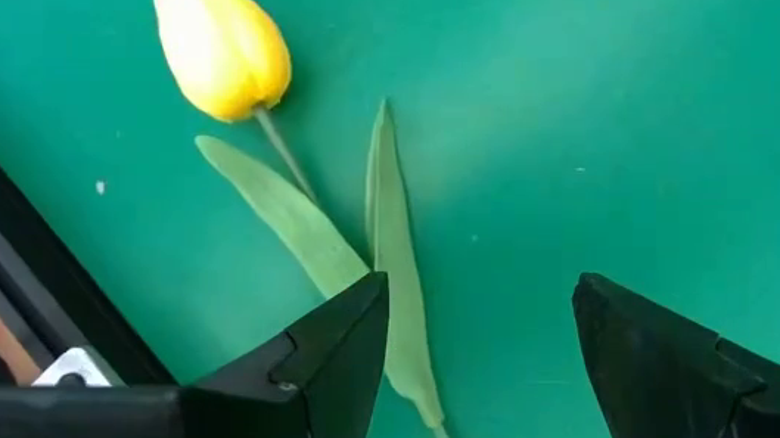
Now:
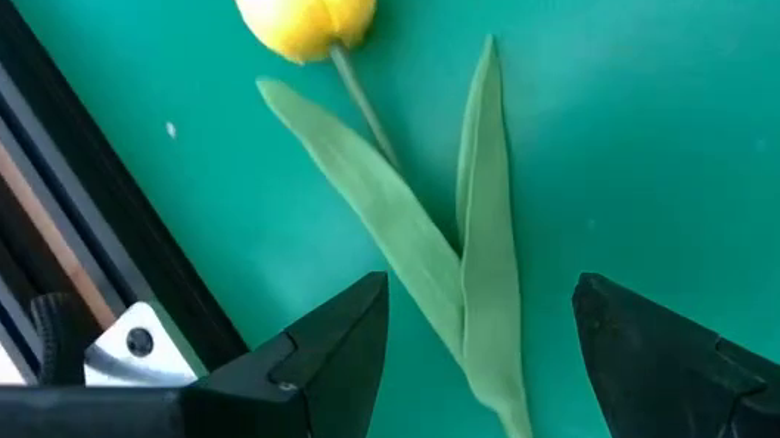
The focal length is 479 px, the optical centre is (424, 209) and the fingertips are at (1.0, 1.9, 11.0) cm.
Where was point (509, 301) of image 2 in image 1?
[415, 307]
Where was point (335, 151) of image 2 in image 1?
[265, 193]
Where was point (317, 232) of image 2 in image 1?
[242, 265]
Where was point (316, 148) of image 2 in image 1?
[249, 191]
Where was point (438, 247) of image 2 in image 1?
[356, 267]
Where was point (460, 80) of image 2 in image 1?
[362, 132]
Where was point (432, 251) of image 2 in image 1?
[351, 271]
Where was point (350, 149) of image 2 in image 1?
[278, 191]
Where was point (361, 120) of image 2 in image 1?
[285, 166]
